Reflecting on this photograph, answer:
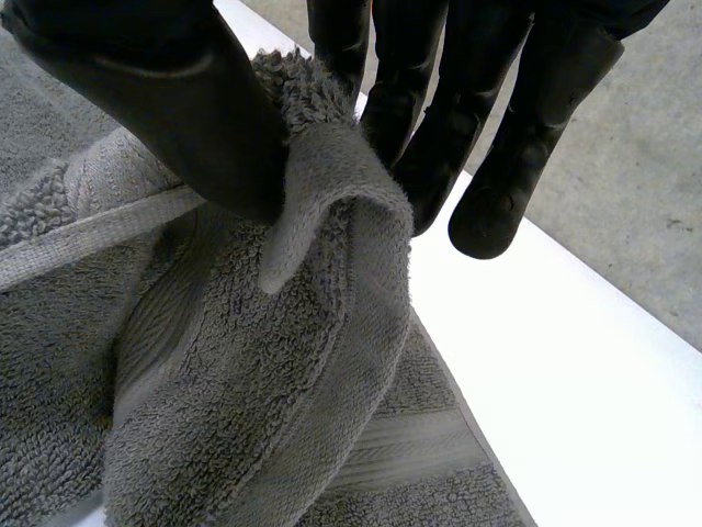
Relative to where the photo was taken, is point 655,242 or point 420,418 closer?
point 420,418

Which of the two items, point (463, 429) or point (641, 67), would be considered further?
point (641, 67)

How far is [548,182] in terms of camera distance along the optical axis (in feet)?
1.95

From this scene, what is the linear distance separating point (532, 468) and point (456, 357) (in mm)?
104

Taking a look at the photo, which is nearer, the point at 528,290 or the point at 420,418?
the point at 420,418

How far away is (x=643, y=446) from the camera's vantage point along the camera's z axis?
0.39 metres

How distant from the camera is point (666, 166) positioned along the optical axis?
514 mm

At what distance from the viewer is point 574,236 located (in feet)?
1.95

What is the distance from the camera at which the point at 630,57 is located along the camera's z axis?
506 mm

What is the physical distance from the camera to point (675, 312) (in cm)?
54.8

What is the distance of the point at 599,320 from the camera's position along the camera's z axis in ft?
1.65

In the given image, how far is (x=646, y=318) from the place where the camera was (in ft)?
1.79

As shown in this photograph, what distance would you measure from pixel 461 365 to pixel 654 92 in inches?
15.94

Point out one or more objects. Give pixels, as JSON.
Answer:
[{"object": "towel", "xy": [251, 384]}]

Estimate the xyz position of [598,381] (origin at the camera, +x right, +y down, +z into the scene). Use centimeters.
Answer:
(25.4, 12.3, 43.3)

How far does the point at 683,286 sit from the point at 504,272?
0.25 meters

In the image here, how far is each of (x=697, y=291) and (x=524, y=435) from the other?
34.8 cm

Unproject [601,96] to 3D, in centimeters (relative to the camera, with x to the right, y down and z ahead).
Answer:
(31.6, -20.3, 53.2)
